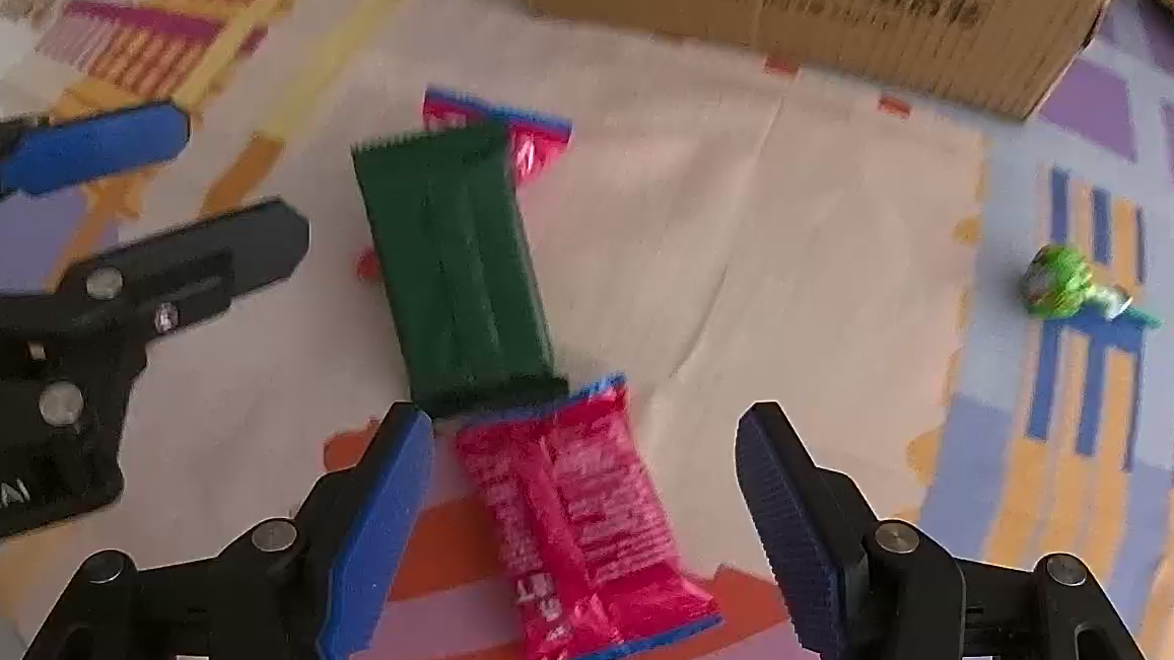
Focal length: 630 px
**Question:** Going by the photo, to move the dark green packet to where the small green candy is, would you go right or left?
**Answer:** Right.

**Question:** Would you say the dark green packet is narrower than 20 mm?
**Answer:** Nope.

